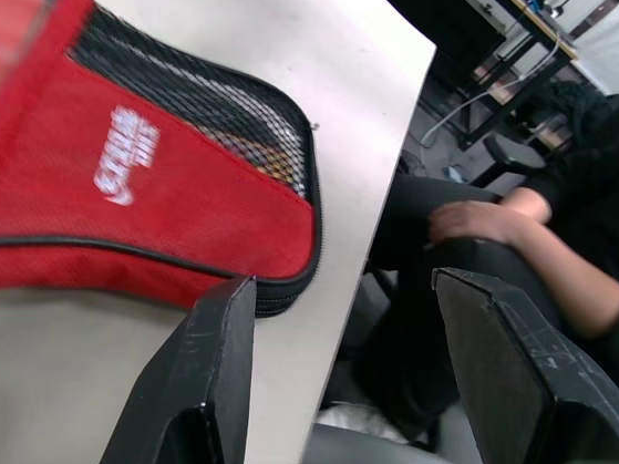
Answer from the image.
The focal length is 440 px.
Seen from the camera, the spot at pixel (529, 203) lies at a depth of 80.2 centimetres.
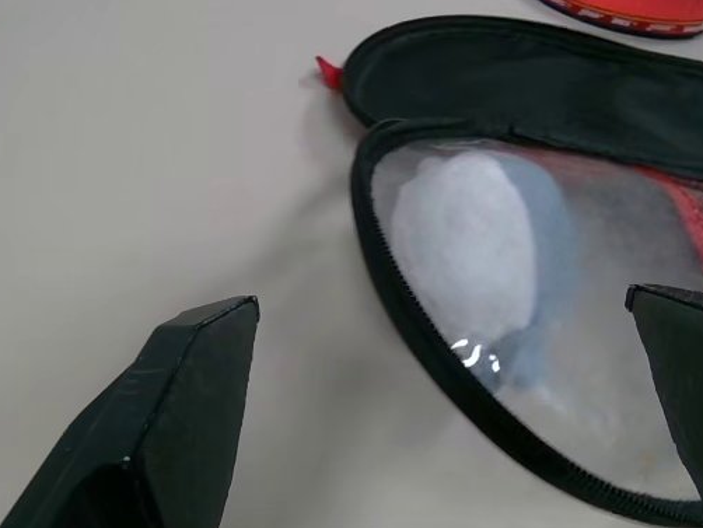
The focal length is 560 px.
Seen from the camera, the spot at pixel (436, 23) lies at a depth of 34.2 centimetres.
